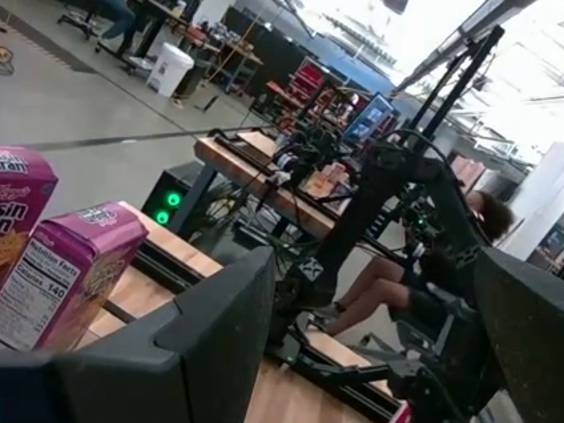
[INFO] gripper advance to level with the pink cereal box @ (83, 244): 14.3 centimeters.
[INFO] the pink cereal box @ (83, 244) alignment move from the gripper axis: Left: 17.2 centimeters, down: 6.5 centimeters.
